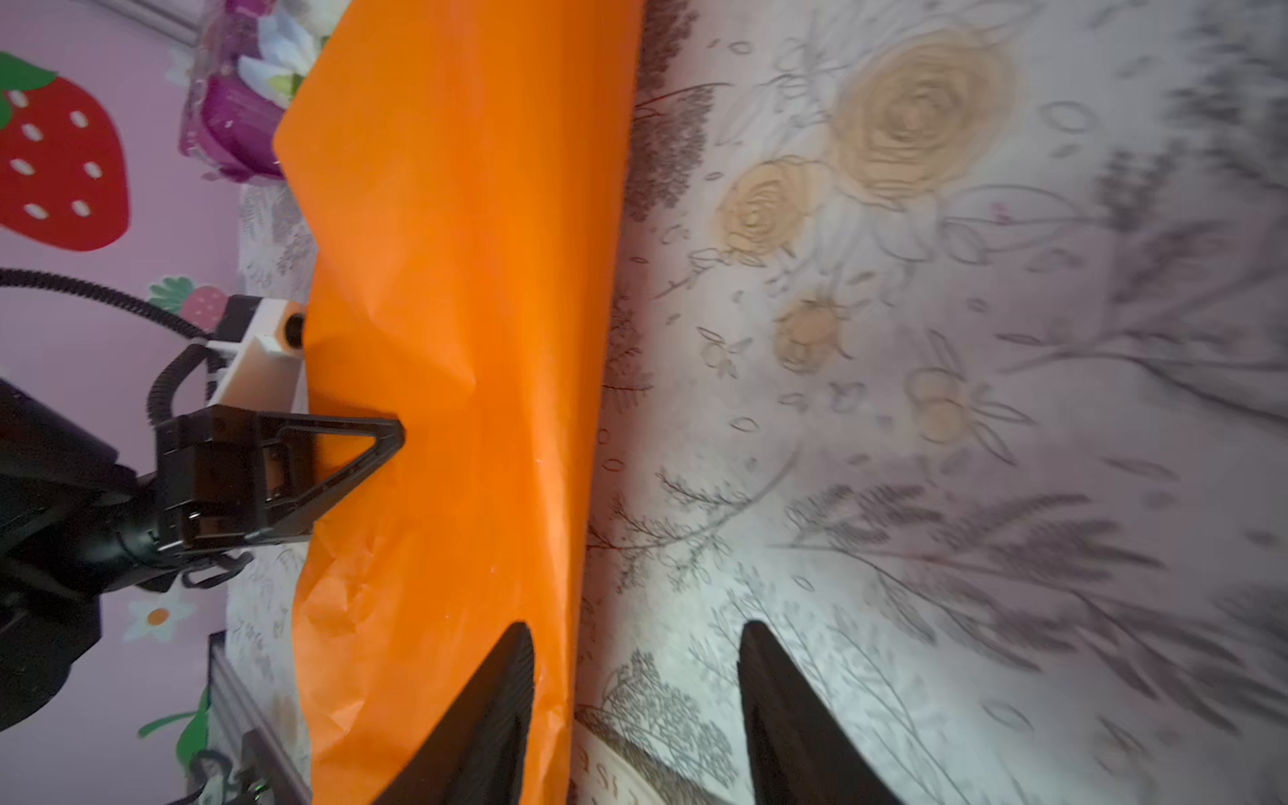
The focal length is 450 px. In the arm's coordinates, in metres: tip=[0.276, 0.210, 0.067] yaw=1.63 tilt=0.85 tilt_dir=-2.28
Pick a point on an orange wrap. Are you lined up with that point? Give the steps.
Orange wrap: at (453, 132)
Going straight down, the gripper lands at: (747, 582)
Offset right in the picture ~ -0.082 m
Offset up in the picture ~ 0.140 m
Picture right, in the arm's axes = (cos(yaw), sin(yaw)) = (cos(1.63), sin(1.63)) = (-0.059, 0.998)
Picture up, in the arm's axes = (-sin(yaw), cos(yaw)) = (-0.998, -0.059)
Move = offset right * picture right + offset up * picture up = -0.082 * (-0.059, 0.998) + 0.140 * (-0.998, -0.059) = (-0.135, -0.090) m
New position = tip + move = (0.276, 0.210) + (-0.135, -0.090) = (0.141, 0.120) m
Length of the move = sqrt((-0.135)**2 + (-0.090)**2) = 0.162 m
Lined up (within 0.02 m)? 0.162 >= 0.02, so no
